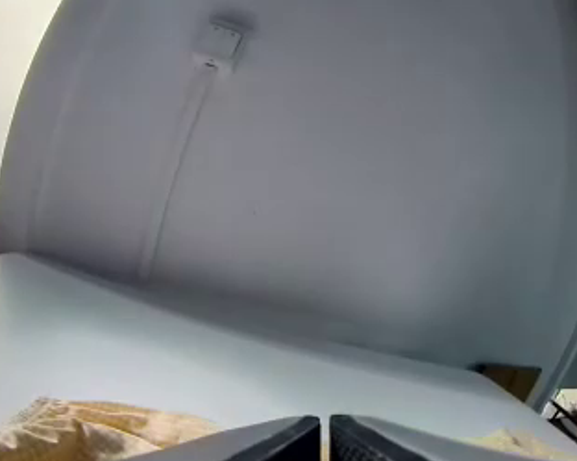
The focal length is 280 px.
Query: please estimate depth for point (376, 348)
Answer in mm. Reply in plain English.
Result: The distance between the lens and point (376, 348) is 689 mm.
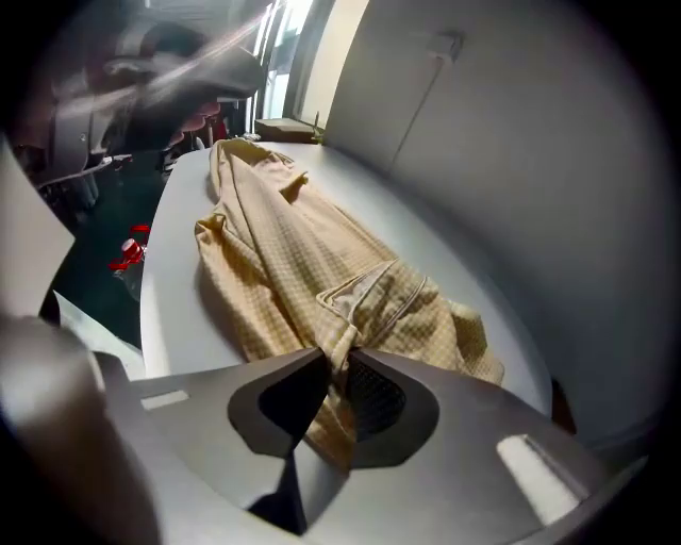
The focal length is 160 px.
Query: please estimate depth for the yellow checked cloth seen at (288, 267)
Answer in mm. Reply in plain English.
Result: The distance between the lens and the yellow checked cloth seen at (288, 267) is 156 mm.
